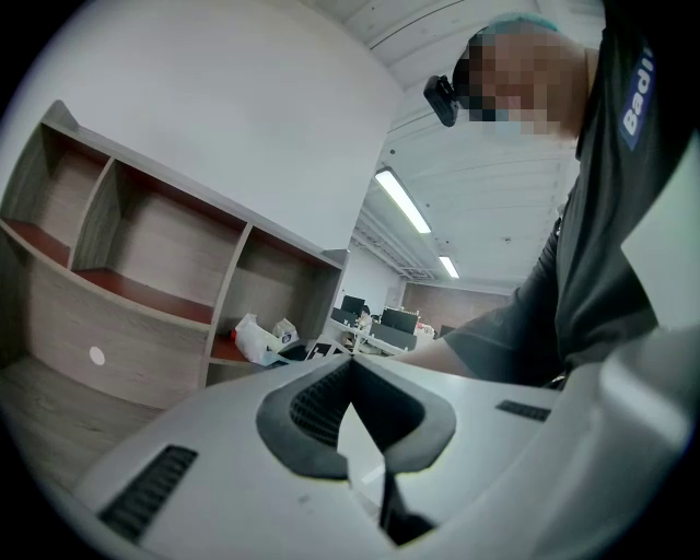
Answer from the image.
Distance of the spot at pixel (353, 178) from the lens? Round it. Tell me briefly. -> 0.6 metres, roughly.
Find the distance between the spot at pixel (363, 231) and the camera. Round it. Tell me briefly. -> The camera is 3.9 metres from the spot at pixel (363, 231).
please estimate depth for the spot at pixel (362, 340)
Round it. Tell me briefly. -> Around 2.9 metres.
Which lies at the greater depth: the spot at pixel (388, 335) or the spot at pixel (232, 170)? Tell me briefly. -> Probably the spot at pixel (388, 335).
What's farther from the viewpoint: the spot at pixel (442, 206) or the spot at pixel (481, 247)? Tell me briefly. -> the spot at pixel (481, 247)
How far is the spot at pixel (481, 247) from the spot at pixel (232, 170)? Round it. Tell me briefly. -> Approximately 3.8 metres.
